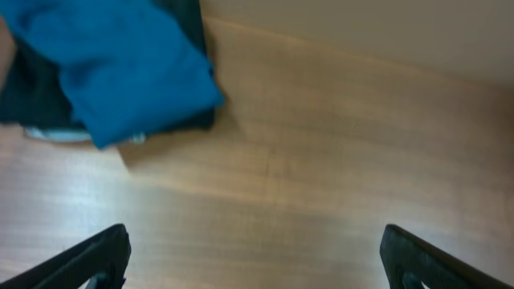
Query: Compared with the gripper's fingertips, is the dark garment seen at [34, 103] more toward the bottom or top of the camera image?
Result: The dark garment seen at [34, 103] is closer to the top edge than the gripper's fingertips.
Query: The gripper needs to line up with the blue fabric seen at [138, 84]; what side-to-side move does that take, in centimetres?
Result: Estimate: 15.3 centimetres to the left.
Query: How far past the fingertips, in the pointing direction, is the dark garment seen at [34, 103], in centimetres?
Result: Close to 25.9 centimetres.
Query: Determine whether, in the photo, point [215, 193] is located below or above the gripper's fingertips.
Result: Point [215, 193] appears above the gripper's fingertips in the photo.
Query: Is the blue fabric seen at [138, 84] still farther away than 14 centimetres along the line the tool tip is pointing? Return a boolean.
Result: True
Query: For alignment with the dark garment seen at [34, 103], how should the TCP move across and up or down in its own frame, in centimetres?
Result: The in-plane displacement from the gripper axis to the dark garment seen at [34, 103] amounts to 29.5 centimetres to the left and 2.8 centimetres down.
